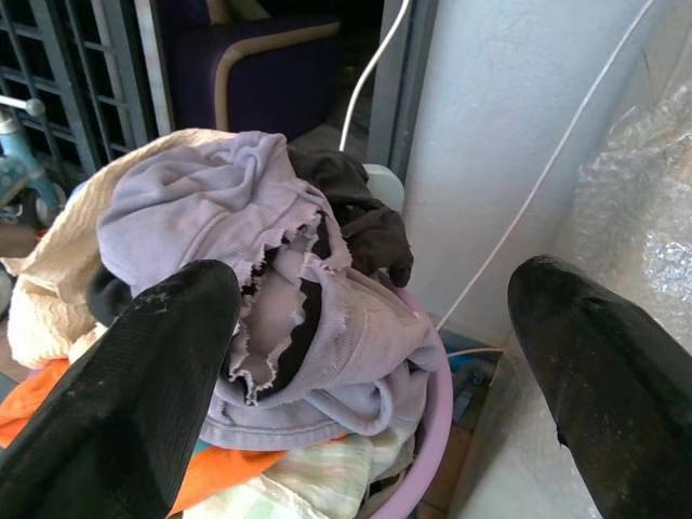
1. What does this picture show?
It shows a pair of black gripper fingers in front of a basket heaped with worn clothes and cloths, topped by a frayed lilac-grey garment.
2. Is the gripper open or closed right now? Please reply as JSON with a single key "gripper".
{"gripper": "open"}
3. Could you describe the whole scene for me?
A round basket with a pinkish-purple rim is piled high with clothes and cloths, including a frayed lilac-grey garment, dark fabric, something bright orange and a pale checked cloth. Two black gripper fingers reach in from the lower left and right. Behind the pile are a dark metal grille, a purple seat with tan trim, a pale blue-grey surface, white cords and some clear plastic wrapping.
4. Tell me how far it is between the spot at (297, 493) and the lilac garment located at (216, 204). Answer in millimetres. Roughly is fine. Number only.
185
